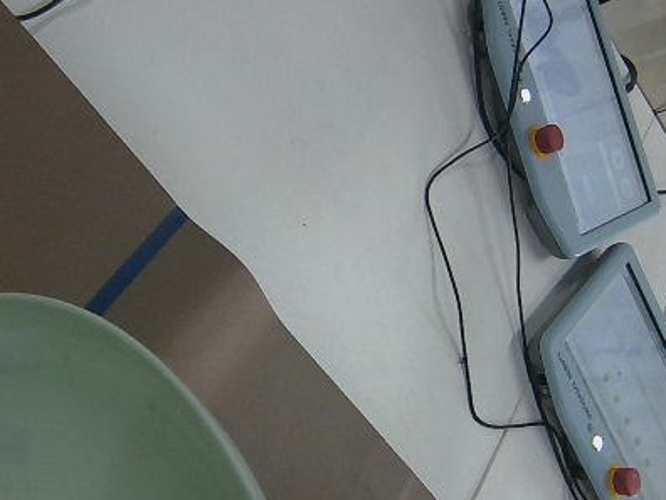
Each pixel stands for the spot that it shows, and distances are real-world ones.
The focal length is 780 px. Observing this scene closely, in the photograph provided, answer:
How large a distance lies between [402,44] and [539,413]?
390 mm

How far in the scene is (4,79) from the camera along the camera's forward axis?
0.389 meters

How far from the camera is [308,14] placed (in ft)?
2.253

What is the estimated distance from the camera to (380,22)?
0.746 meters

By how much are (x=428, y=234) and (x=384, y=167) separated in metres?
0.078

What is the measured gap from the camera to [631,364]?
2.886 feet

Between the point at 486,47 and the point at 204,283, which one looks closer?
the point at 204,283

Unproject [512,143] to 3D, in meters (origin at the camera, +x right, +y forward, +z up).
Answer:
(0.181, 0.827, 0.107)

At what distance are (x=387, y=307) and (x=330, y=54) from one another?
226 mm

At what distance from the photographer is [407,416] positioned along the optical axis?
0.686m

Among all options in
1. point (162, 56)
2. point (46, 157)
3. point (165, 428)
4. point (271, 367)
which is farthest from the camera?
point (162, 56)

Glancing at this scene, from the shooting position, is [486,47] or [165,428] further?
[486,47]

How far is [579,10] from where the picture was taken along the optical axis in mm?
925

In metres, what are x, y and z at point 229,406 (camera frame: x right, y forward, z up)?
(-0.060, 0.445, -0.091)

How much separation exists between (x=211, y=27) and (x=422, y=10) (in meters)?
0.260

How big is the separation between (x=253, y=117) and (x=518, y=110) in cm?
31.2

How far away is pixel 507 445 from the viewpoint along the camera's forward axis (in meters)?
0.770

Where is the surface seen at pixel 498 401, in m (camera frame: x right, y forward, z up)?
(0.160, 0.772, -0.148)

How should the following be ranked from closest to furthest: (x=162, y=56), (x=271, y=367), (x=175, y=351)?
(x=175, y=351)
(x=271, y=367)
(x=162, y=56)

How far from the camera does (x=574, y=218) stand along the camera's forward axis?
841mm

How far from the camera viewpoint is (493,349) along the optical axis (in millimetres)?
778

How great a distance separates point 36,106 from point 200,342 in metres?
0.155

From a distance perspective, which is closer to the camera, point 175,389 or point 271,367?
point 175,389
